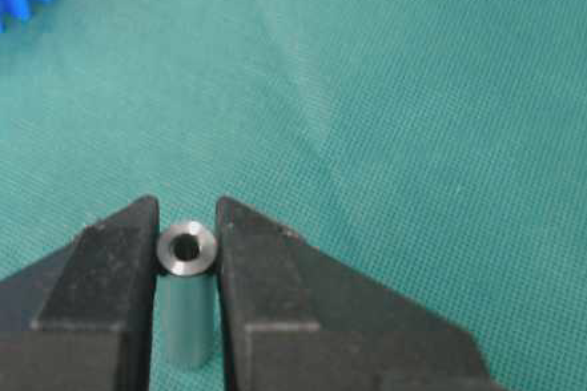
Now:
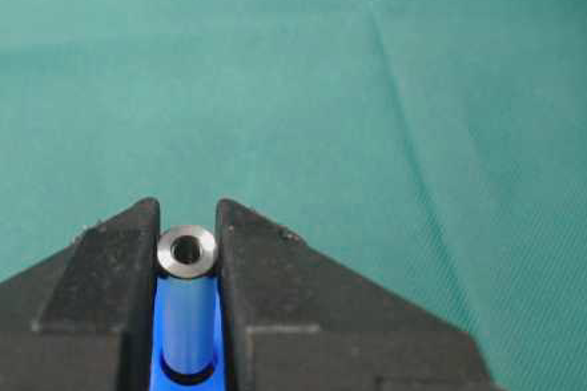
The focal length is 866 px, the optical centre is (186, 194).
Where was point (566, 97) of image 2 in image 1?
out of view
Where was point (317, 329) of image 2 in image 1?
on the gripper
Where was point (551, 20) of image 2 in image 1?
out of view
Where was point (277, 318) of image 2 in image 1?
on the gripper
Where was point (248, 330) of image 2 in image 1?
on the gripper
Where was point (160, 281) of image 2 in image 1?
moved
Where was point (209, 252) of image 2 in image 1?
moved
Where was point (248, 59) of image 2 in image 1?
out of view
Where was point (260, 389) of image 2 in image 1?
on the gripper
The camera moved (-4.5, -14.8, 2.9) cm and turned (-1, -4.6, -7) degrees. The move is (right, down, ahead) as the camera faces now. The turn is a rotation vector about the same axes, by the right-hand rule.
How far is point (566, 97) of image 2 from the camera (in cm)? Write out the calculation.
Match in image 1: out of view, so can't triangulate
Estimated depth ≈ 29.8 cm
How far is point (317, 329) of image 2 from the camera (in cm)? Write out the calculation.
Match in image 1: it moves with the camera, so can't triangulate
Estimated depth ≈ 9.7 cm
